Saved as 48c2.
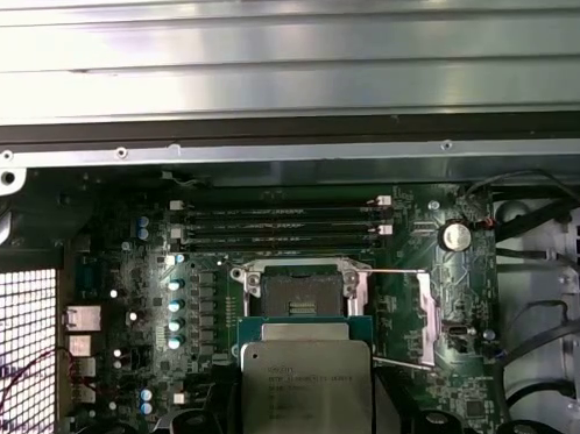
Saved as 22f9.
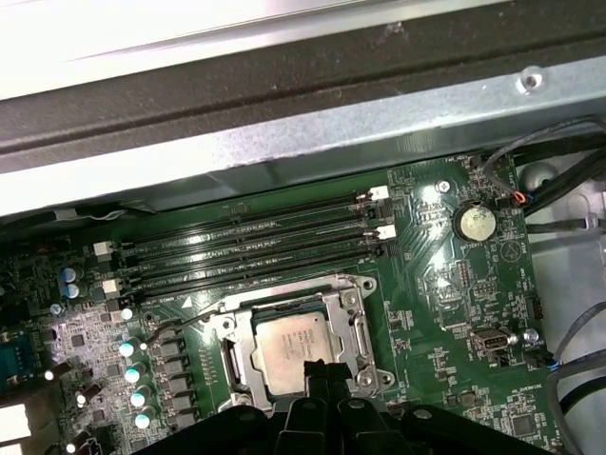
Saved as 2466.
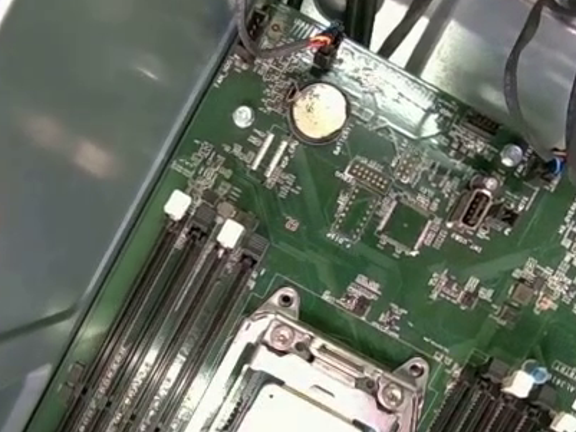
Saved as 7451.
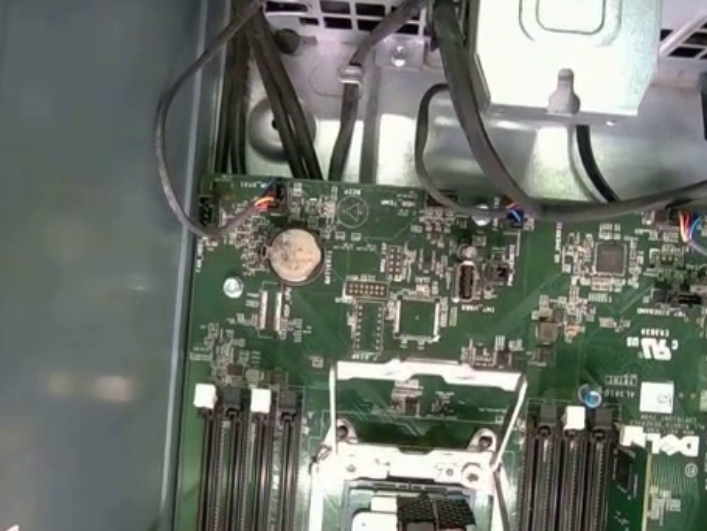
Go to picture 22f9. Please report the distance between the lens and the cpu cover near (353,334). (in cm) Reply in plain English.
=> 20.8 cm or so.
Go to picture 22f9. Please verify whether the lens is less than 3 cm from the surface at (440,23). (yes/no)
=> No
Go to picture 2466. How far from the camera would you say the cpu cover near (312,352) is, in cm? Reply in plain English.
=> The camera is 20.6 cm from the cpu cover near (312,352).
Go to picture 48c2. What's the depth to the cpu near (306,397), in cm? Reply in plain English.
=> 15.2 cm or so.
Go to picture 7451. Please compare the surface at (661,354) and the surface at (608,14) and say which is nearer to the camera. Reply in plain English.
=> Looks like the surface at (608,14).
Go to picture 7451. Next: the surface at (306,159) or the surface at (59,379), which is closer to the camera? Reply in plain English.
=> The surface at (59,379), by the look of it.
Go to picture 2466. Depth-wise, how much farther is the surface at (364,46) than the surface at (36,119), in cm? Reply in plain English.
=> Around 12.0 cm, I think.
